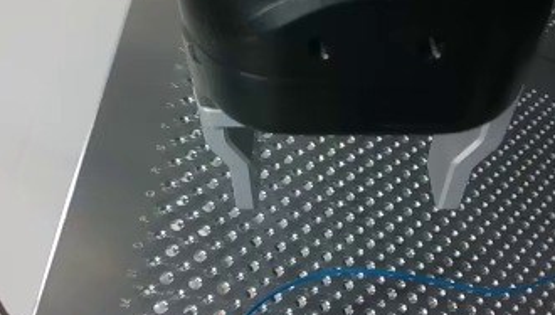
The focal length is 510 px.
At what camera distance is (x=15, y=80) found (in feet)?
1.283

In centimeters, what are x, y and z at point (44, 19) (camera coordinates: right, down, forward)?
(-18.5, -10.9, 42.4)

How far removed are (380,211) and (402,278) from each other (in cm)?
6.2

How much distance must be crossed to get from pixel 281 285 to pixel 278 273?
11mm

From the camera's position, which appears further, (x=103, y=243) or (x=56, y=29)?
(x=56, y=29)

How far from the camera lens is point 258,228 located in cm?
39.8

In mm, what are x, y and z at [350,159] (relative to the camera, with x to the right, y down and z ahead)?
(67, 1, 465)

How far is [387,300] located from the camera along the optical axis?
0.409m

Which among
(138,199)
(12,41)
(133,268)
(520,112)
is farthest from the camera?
(520,112)

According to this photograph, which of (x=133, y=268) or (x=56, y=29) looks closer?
(x=133, y=268)

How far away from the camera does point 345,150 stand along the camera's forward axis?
0.467 meters

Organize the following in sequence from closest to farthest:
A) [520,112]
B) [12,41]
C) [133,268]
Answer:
1. [133,268]
2. [12,41]
3. [520,112]

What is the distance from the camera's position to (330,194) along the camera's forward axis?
0.440 m

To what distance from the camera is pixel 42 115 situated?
0.384m

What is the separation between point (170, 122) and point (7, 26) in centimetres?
14.2

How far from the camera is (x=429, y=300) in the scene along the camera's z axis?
42.8cm

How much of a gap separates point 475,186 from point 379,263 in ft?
0.502

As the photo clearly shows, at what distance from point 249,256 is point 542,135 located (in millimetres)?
397

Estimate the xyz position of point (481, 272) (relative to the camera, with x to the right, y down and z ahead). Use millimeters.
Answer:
(189, 106, 461)

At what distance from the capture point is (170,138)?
1.337 feet

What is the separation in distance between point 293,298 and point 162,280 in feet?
0.321

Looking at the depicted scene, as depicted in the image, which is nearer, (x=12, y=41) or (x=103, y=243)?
(x=103, y=243)

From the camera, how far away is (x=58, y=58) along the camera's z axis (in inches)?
16.19
